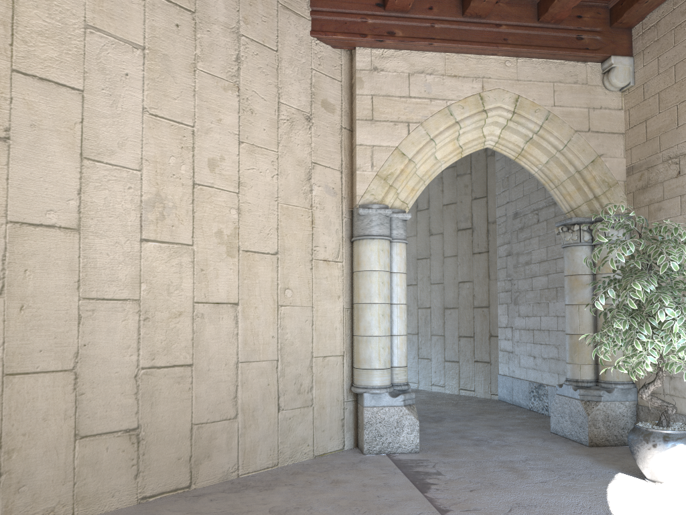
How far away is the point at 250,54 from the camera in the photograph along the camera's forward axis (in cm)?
374

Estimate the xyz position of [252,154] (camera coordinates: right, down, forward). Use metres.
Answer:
(-0.57, -0.82, 3.72)

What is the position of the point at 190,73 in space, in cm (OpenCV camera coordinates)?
(-87, -121, 339)

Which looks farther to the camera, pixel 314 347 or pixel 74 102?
pixel 314 347

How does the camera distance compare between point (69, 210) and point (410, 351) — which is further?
point (410, 351)

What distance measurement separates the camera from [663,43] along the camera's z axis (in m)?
4.19

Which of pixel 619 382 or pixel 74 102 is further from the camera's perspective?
pixel 619 382

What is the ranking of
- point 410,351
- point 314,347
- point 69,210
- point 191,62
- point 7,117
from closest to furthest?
point 7,117 → point 69,210 → point 191,62 → point 314,347 → point 410,351

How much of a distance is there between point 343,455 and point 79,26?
3.02 m

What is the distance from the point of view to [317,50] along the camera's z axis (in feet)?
13.9

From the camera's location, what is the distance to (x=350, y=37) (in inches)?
166

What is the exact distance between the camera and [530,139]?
4625mm

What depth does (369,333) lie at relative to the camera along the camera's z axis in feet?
13.8

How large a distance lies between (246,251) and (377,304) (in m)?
1.06

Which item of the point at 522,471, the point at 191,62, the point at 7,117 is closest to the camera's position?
the point at 7,117

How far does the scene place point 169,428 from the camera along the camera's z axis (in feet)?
10.5

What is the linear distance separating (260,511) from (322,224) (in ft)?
6.63

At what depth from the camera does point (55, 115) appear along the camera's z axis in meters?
2.79

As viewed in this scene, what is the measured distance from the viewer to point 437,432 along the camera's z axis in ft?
16.3

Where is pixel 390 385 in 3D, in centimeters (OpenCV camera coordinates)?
(34, 71, 424)

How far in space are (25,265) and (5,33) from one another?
3.38 ft

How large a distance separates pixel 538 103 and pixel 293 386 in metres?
2.82

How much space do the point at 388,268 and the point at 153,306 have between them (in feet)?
5.84
